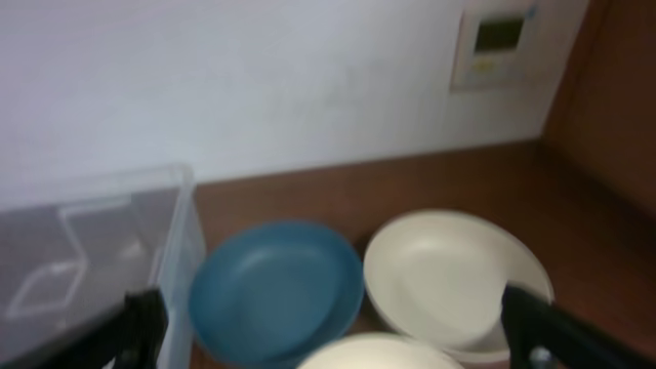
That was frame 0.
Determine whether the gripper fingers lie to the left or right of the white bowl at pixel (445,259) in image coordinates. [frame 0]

left

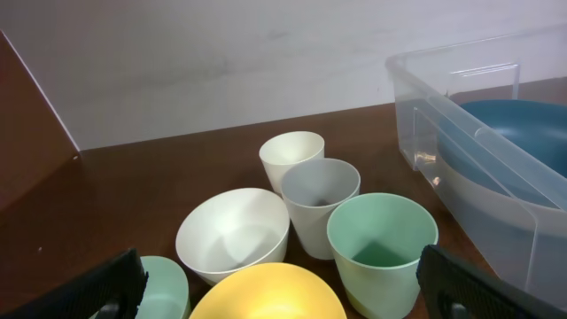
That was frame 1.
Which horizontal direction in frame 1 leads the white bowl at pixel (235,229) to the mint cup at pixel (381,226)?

right

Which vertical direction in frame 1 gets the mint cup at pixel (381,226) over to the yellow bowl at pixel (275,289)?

down

